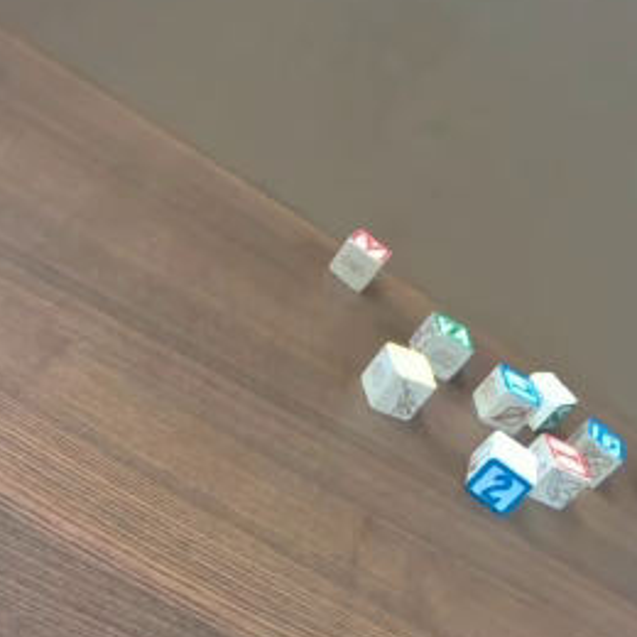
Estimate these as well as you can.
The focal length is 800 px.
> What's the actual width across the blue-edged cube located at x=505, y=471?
3.7 centimetres
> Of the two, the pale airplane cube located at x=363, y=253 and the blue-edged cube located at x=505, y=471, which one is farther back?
the pale airplane cube
